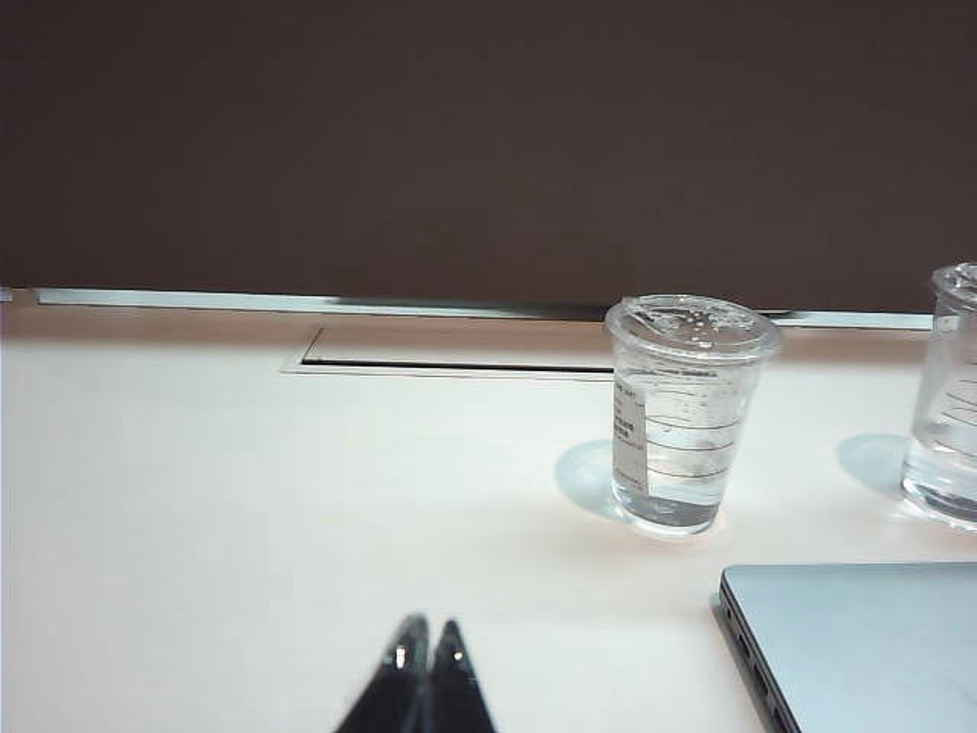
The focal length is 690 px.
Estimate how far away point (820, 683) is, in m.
0.296
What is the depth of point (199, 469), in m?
0.463
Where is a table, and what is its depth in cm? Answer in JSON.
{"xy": [231, 506], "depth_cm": 42.7}
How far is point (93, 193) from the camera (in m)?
0.675
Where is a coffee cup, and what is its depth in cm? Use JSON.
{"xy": [683, 417], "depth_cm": 37.6}
